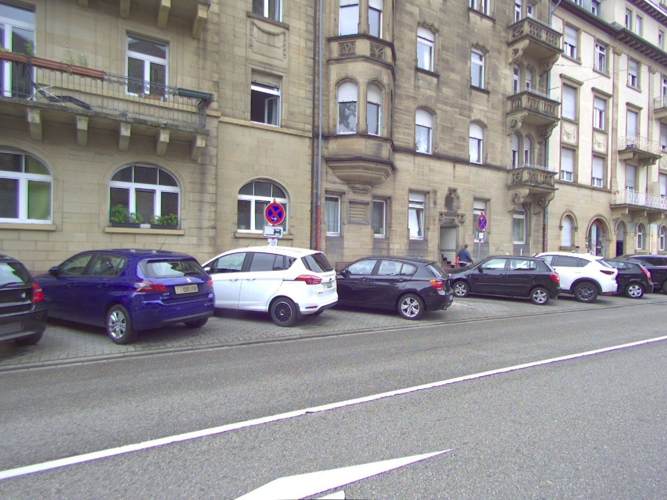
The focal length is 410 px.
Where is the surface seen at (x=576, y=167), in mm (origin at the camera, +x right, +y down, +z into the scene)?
(14911, -4852, 25431)

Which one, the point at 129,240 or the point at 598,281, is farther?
the point at 598,281

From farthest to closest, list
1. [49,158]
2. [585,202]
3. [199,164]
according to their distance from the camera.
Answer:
1. [585,202]
2. [199,164]
3. [49,158]

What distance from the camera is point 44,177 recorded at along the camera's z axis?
1103 cm

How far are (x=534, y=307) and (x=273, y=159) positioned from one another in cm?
967

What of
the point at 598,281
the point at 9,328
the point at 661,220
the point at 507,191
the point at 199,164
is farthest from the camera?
the point at 661,220

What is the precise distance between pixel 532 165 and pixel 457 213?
16.7ft

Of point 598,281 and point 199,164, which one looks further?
point 598,281

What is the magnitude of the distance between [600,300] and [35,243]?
17.6 metres

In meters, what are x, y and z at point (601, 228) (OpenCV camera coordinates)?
(17.78, -1.38, 27.44)

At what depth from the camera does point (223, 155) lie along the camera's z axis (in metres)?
13.8

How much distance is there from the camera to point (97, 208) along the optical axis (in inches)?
452

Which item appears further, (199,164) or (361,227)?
(361,227)

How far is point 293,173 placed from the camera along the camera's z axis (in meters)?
15.1

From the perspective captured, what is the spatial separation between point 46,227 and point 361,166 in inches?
405

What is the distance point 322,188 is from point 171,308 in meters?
9.91

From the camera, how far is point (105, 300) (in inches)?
264

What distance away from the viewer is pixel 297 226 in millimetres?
15220

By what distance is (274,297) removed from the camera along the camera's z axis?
8.47 meters

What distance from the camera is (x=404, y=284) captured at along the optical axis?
9752mm

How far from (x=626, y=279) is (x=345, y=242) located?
11269mm

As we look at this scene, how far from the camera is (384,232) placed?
57.9 feet

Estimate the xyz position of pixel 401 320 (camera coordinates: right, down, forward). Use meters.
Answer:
(1.55, 1.55, 9.39)
